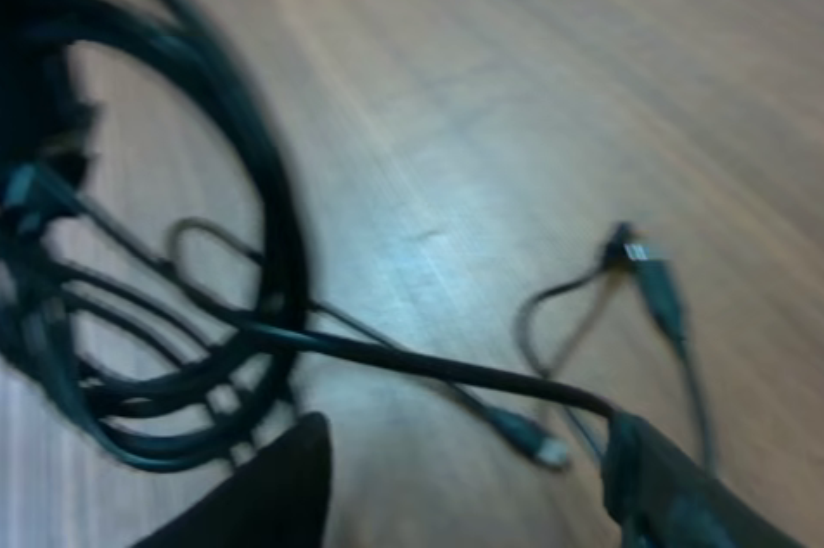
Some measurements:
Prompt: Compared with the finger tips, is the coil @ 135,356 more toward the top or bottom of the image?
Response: top

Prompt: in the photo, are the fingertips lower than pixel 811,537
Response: no

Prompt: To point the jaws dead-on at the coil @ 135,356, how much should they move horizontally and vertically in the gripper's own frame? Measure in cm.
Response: 14.0 left, 6.8 down

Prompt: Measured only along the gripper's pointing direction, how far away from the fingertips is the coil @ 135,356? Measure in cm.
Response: 11.3

